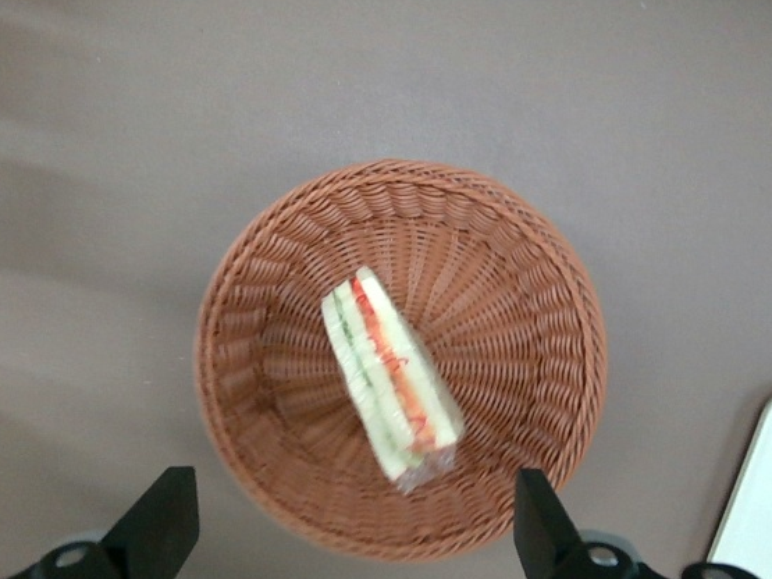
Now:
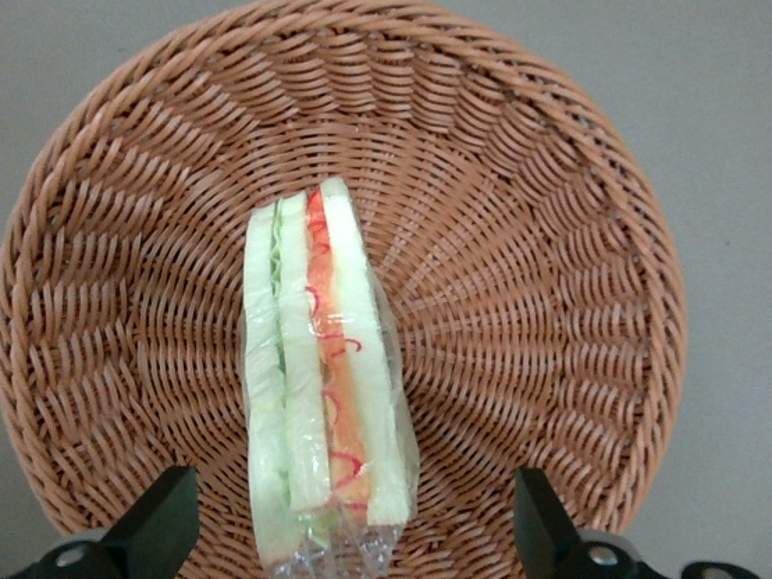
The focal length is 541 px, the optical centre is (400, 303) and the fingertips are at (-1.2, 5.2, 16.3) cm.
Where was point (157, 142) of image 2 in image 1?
[277, 255]
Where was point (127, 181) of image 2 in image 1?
[261, 280]
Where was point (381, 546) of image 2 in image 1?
[447, 456]
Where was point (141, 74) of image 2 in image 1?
[266, 222]
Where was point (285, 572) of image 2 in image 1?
[405, 479]
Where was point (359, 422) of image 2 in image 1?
[418, 399]
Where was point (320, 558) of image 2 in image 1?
[418, 469]
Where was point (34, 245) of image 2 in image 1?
[214, 325]
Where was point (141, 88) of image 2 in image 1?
[268, 230]
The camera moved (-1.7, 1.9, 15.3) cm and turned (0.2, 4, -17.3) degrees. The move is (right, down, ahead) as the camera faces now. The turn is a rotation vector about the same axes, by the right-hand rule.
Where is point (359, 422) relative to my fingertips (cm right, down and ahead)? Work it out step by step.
Same point in image 1: (418, 399)
Lens distortion: small, but the parallax is too slight for a reliable depth
Estimated depth ≈ 17.3 cm
Right of the camera = (x - centre x) * depth / focal length = (359 - 400) * 17.3 / 541 = -1.3 cm
Down from the camera = (y - centre y) * depth / focal length = (422 - 303) * 17.3 / 541 = 3.8 cm
From the fingertips = (right, down, depth) - fingertips = (-1.3, 3.8, 17.3) - (-1.2, 5.2, 16.3) = (-0.1, -1.4, 1.0) cm
Between the fingers? maybe
